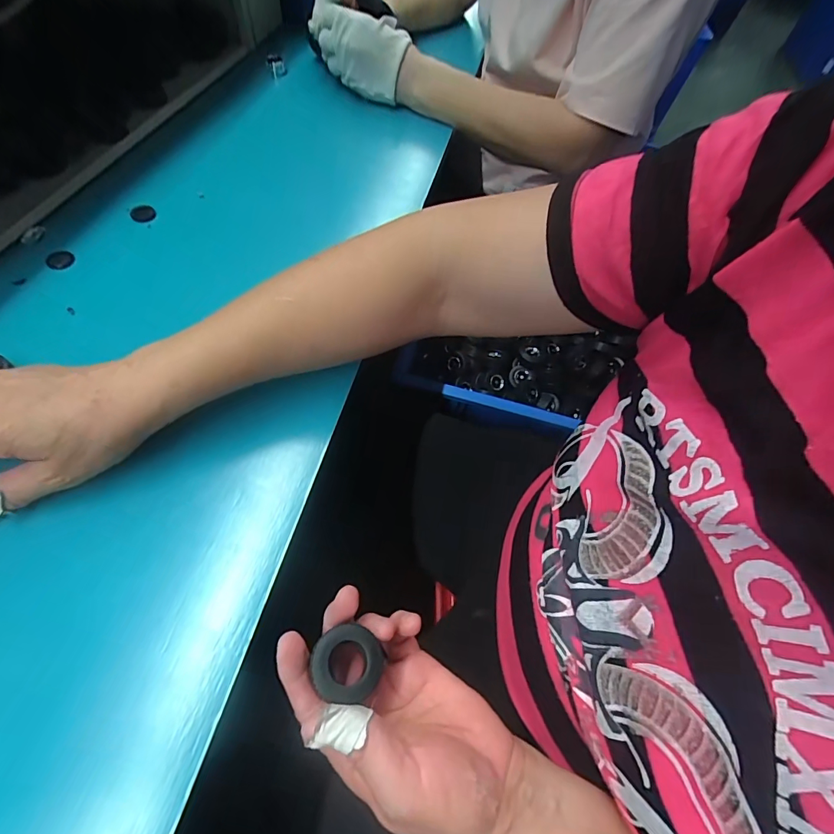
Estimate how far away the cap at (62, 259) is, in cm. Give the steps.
Opposite edges: (45, 260), (74, 260)
Physical size ≈ 2.6 cm
Apparent size = 74 - 45 = 29 px
Focal length ≈ 430 px
Distance = focal length × physical size / apparent size = 430 × 2.6 / 29 = 38.6 cm
